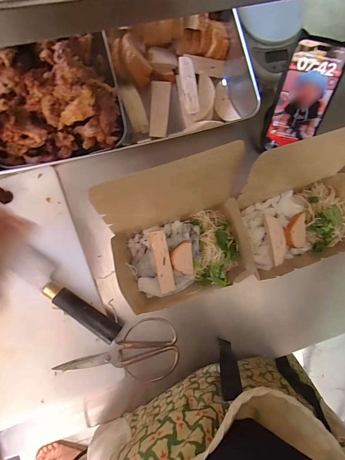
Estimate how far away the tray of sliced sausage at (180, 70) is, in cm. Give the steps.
Edge pixels: (114, 85), (251, 61)
Actual size: about 22.4 cm
Apparent size = sqrt((251 - 114)^2 + (85 - 61)^2) = 139 px
Focal length: about 280 px
Distance from the camera = focal length * actual size / apparent size = 280 * 22.4 / 139 = 45.1 cm
